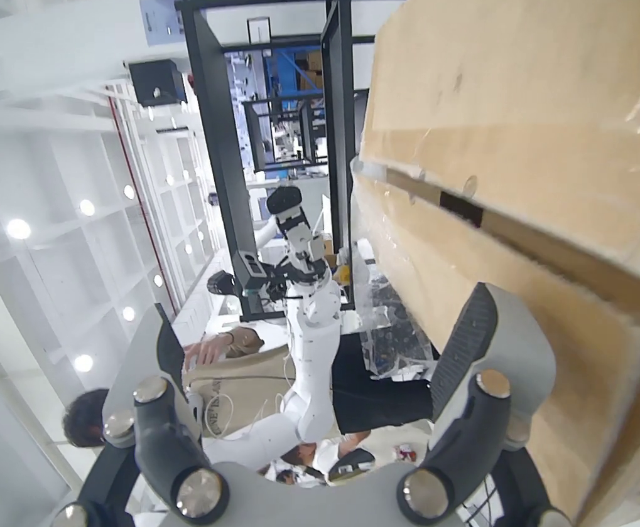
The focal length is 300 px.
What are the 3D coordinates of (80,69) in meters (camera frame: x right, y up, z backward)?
(-2.568, 2.060, -3.137)

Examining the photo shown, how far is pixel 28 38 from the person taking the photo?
293.5cm

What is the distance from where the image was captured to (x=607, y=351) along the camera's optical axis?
79 mm

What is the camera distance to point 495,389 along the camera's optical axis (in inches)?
2.75

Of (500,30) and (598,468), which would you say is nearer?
(598,468)

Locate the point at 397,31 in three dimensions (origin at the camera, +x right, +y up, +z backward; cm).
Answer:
(5.4, 16.4, -21.1)

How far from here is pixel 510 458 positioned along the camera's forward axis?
0.243 ft

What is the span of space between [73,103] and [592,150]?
5547 millimetres

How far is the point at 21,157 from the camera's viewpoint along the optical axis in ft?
11.481

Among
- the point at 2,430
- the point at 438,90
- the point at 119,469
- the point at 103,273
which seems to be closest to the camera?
the point at 119,469

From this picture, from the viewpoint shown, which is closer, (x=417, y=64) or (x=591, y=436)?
(x=591, y=436)

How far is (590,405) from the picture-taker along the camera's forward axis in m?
0.085

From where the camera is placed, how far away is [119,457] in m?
0.072

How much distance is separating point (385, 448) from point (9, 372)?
169.70 inches

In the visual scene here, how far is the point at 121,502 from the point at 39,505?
5.242 metres

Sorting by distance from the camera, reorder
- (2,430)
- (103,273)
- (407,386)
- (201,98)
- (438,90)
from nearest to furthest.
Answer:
(438,90) → (201,98) → (407,386) → (2,430) → (103,273)

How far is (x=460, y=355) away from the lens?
8.5 cm

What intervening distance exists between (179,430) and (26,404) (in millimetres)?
5014

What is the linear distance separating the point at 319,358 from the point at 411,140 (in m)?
0.495

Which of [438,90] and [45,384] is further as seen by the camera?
[45,384]

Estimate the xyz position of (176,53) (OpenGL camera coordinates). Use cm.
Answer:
(-159.3, 228.8, -329.6)

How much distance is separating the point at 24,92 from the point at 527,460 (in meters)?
4.781

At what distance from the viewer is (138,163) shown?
15.308ft
